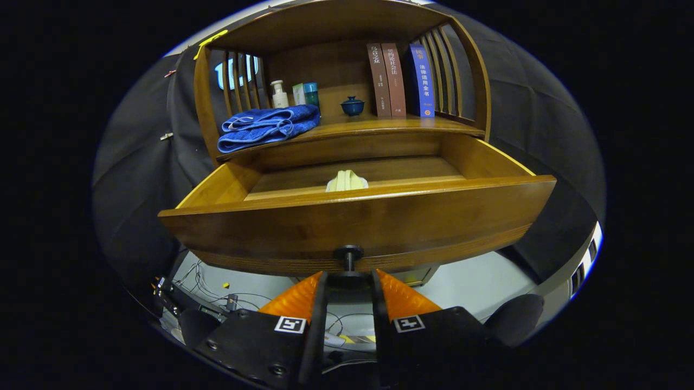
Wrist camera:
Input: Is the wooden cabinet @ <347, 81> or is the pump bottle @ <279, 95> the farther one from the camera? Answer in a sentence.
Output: Depth comparison of the wooden cabinet @ <347, 81> and the pump bottle @ <279, 95>: the farther is the wooden cabinet.
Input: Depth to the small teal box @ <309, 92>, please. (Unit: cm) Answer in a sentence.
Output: Seen from the camera, the small teal box @ <309, 92> lies at a depth of 38.4 centimetres.
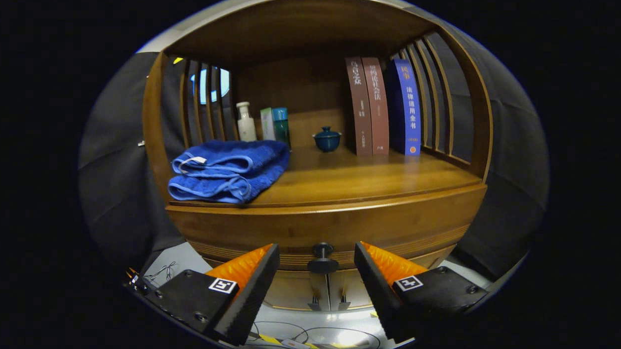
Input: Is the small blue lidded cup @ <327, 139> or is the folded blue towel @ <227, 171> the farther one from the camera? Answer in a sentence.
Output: Depth comparison of the small blue lidded cup @ <327, 139> and the folded blue towel @ <227, 171>: the farther is the small blue lidded cup.
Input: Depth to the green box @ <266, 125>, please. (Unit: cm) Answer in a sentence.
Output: Seen from the camera, the green box @ <266, 125> lies at a depth of 38.7 centimetres.
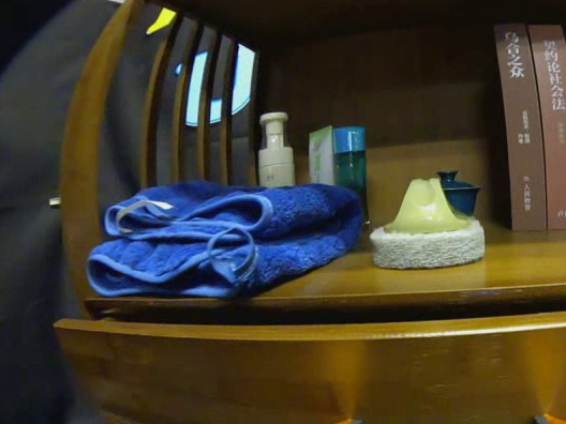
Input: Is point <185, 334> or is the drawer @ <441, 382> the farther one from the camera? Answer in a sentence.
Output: Depth comparison of point <185, 334> and the drawer @ <441, 382>: the farther is point <185, 334>.
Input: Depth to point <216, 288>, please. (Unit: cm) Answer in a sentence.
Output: Seen from the camera, point <216, 288> lies at a depth of 19.0 centimetres.
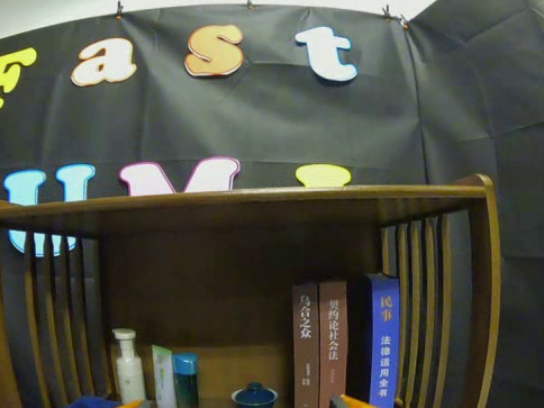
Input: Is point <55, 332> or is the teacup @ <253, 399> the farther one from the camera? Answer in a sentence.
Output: Depth comparison of point <55, 332> and the teacup @ <253, 399>: the farther is the teacup @ <253, 399>.
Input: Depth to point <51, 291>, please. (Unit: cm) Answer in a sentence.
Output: Seen from the camera, point <51, 291> lies at a depth of 42.8 centimetres.
